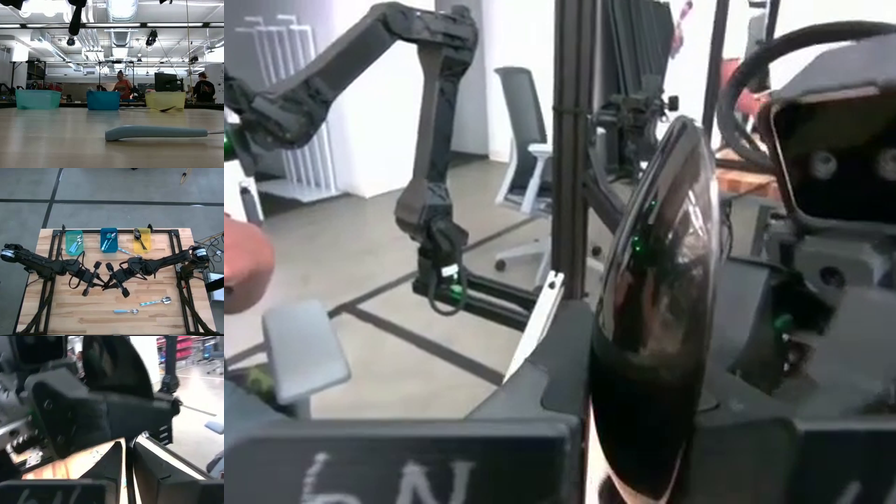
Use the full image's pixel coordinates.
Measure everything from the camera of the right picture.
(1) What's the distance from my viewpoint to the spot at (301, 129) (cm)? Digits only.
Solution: 49.1
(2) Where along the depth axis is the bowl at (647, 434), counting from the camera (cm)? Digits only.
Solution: 7.1
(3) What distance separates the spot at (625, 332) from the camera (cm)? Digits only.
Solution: 7.5
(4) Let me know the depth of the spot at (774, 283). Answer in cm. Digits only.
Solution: 14.0
